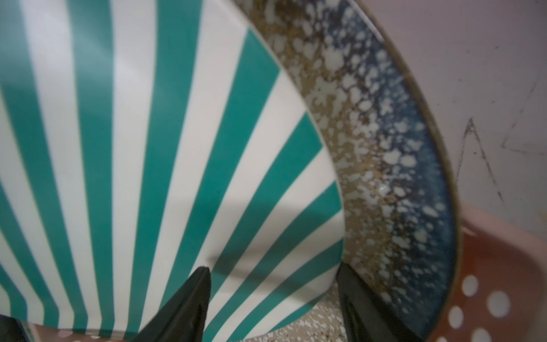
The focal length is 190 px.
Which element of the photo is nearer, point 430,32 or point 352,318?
point 352,318

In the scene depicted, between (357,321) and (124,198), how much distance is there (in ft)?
0.350

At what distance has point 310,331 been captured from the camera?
0.127 m

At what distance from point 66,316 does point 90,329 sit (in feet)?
0.059

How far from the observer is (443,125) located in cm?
14.2

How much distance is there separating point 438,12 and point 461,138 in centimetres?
9.9

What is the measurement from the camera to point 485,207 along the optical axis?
0.416 ft

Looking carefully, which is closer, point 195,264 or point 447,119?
point 195,264

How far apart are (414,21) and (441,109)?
0.075 metres

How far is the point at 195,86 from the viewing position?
2.12 inches

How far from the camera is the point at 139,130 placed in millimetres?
60

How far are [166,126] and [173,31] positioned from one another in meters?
0.024

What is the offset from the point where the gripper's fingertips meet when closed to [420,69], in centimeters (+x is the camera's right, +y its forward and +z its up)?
(12.0, 5.8, 12.4)

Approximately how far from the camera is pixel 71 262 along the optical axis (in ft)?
0.317

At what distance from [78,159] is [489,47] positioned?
251mm

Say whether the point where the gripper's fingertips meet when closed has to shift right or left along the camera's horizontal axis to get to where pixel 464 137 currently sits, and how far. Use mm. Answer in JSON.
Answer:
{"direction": "right", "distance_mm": 138}

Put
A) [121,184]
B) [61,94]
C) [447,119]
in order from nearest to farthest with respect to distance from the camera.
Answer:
[61,94] < [121,184] < [447,119]

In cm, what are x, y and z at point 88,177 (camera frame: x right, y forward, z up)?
(-6.8, 7.1, -0.3)

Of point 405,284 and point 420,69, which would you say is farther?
point 420,69

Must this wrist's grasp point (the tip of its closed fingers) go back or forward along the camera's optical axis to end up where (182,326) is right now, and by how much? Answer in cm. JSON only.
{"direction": "back", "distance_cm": 2.6}

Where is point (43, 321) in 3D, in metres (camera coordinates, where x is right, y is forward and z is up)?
(-0.159, 0.134, -0.100)

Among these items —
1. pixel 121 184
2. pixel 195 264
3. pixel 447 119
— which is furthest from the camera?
pixel 447 119

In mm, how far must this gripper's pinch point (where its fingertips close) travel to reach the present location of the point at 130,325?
123

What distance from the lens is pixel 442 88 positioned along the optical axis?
5.75 inches

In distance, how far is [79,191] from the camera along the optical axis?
0.074 metres

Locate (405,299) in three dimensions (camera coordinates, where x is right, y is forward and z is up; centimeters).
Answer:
(6.3, 8.9, -5.8)

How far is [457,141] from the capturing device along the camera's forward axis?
138 mm
